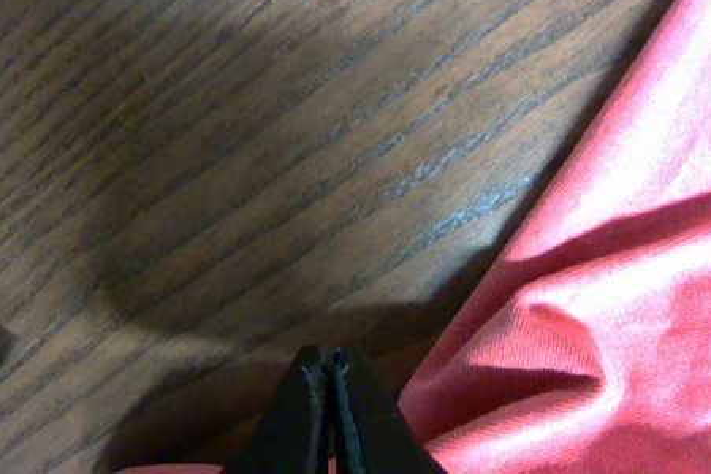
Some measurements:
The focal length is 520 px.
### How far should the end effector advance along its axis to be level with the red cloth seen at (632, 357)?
Roughly 1.9 centimeters.

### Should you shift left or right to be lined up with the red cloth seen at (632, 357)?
Right.

